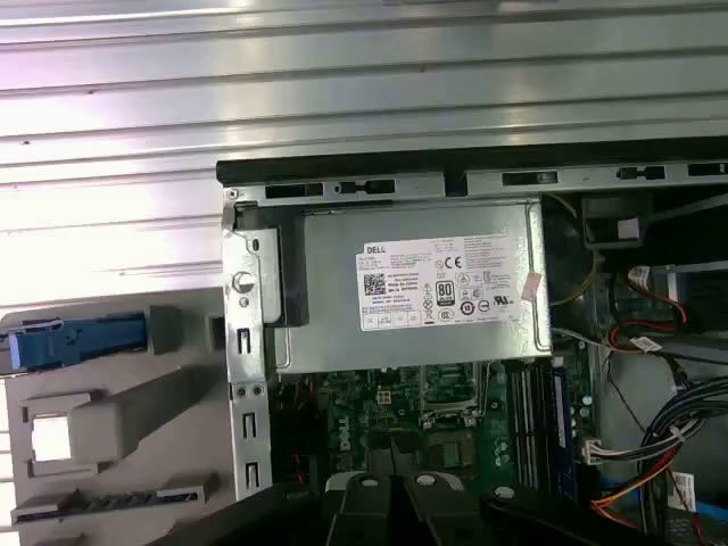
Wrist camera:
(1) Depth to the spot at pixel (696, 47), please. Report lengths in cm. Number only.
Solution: 39.8
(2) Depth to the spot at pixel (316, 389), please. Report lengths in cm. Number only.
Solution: 35.6
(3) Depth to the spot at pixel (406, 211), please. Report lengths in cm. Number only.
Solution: 22.1
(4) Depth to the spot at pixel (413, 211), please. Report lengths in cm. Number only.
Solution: 22.1
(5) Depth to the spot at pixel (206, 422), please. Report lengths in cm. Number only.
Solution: 36.5
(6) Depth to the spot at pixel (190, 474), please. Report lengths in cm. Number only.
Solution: 36.2
